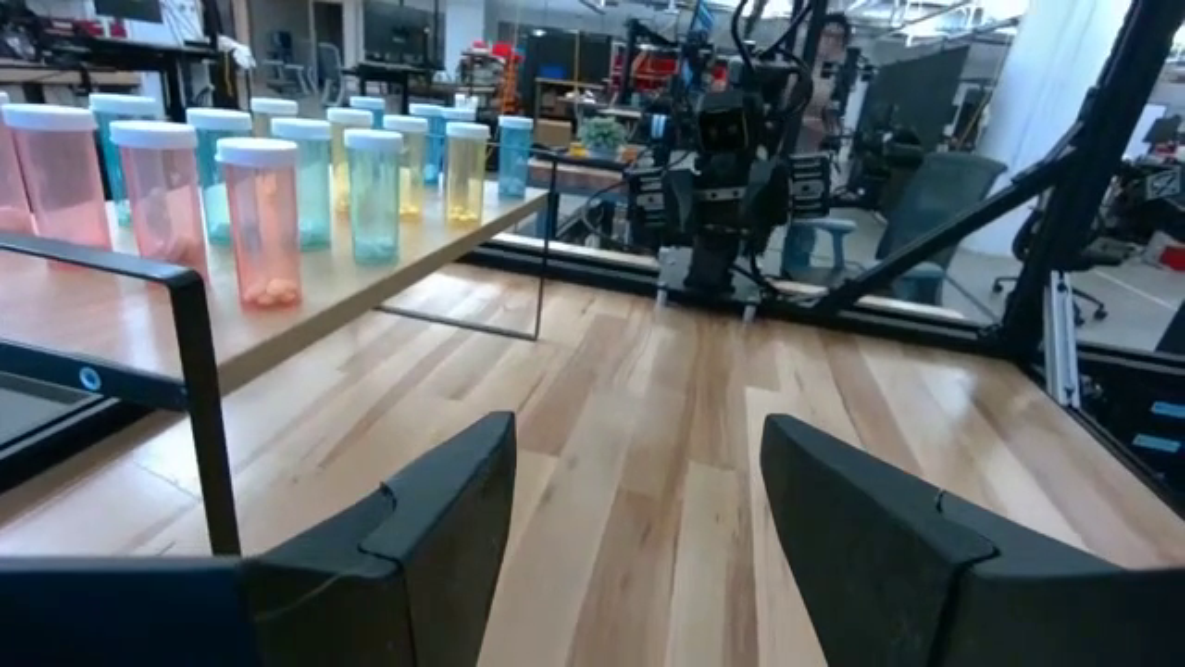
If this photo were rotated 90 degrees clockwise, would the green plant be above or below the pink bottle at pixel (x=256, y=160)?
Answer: Below
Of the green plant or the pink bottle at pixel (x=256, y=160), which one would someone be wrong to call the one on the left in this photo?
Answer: The green plant
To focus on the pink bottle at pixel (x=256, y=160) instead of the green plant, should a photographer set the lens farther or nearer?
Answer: Nearer
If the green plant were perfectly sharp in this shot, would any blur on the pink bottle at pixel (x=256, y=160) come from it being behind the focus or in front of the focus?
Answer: In front of the focus
